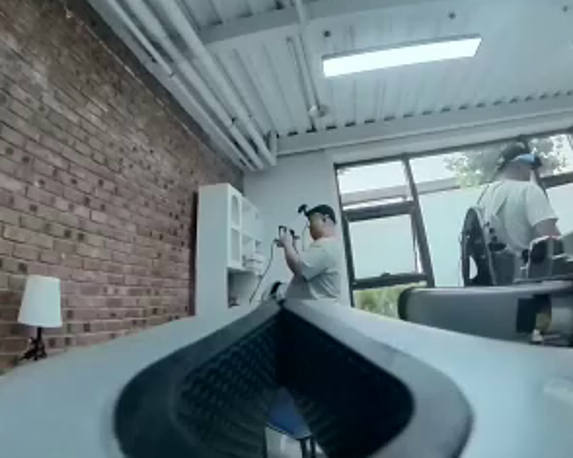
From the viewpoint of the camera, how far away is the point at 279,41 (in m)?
2.020

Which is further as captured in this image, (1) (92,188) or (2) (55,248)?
(1) (92,188)

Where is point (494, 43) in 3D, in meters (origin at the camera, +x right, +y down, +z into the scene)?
(1.968, -1.591, 2.048)

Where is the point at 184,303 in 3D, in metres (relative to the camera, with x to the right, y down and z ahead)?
(-0.716, 0.545, 2.051)

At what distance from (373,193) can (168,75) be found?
8.470ft

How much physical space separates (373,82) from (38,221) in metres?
2.823

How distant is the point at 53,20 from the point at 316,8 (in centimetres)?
162.3

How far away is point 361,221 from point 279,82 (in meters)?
1.821

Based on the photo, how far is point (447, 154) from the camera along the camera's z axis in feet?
10.888

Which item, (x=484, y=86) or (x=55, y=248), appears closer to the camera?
(x=55, y=248)

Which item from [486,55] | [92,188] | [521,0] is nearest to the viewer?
[92,188]

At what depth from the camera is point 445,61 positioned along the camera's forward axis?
229.2 cm

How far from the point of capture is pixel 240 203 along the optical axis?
2.486m

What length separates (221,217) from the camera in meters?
2.184

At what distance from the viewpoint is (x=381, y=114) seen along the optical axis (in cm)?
307.8

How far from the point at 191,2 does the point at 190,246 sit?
1.804 m

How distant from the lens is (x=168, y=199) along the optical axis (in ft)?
6.460

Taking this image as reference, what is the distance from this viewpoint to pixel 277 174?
3388 mm

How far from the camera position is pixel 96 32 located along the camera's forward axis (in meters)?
1.217

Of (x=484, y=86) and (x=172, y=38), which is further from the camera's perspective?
(x=484, y=86)

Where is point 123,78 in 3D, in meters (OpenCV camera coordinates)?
(-1.012, -0.891, 1.489)

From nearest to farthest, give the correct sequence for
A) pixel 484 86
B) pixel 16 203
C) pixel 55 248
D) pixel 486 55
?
pixel 16 203 → pixel 55 248 → pixel 486 55 → pixel 484 86

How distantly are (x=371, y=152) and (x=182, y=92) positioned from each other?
229.0 centimetres
